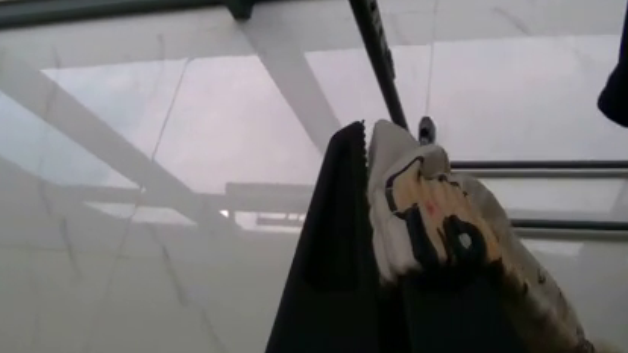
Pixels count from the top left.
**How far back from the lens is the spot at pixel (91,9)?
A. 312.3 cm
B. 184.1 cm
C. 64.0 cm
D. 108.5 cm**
B. 184.1 cm

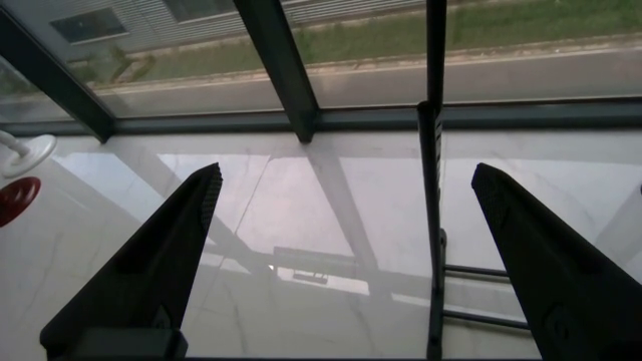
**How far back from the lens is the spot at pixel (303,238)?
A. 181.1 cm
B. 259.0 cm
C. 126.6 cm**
C. 126.6 cm

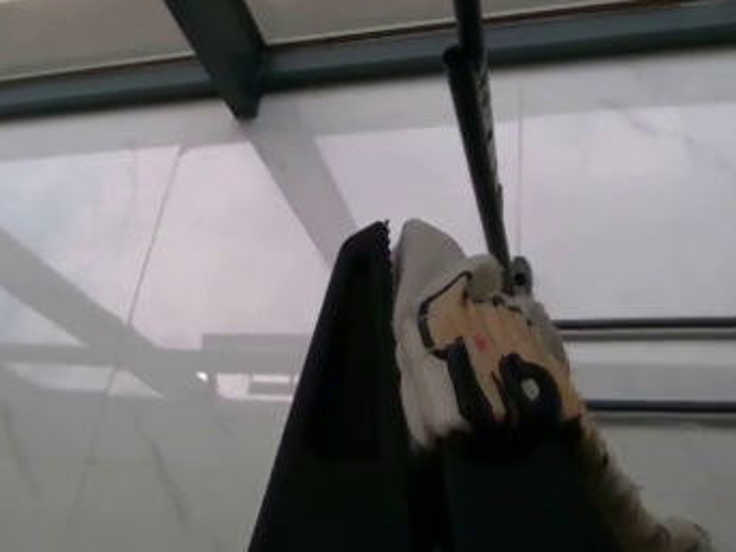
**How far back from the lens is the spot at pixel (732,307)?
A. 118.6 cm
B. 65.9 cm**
A. 118.6 cm

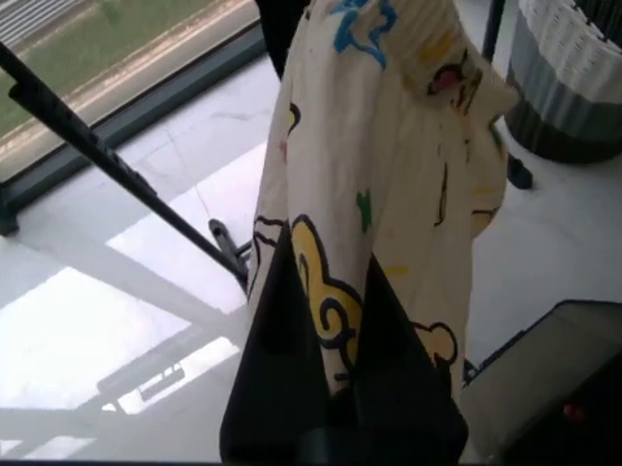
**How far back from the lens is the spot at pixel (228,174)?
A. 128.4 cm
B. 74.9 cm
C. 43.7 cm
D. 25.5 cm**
A. 128.4 cm

